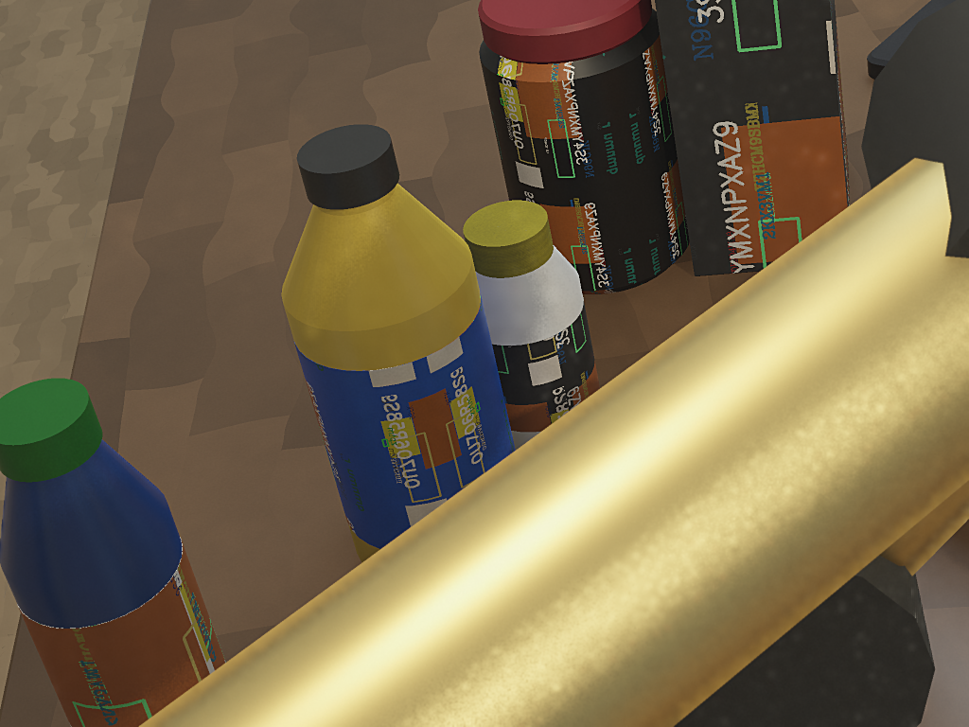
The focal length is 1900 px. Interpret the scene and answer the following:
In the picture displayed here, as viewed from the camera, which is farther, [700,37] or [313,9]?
[313,9]

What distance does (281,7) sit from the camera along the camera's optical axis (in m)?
1.08

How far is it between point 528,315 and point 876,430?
36.4cm

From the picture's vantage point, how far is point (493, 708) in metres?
0.27

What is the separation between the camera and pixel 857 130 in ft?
2.79

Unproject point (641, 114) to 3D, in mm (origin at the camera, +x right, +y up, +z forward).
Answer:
(60, 96, 735)

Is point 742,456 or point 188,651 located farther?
point 188,651

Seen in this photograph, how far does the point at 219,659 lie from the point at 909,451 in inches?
12.61

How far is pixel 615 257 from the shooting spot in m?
0.76

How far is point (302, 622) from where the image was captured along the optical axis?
0.936 feet

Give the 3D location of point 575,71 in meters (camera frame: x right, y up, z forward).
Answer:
(0.034, 0.110, 0.718)

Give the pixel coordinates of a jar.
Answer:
[588, 132]

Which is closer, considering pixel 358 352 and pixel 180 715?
pixel 180 715

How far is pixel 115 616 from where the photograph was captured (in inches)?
21.13

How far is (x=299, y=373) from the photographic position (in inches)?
30.51

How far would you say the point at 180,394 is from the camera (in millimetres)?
779

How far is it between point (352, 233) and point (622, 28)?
0.18m

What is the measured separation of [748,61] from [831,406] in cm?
43.8
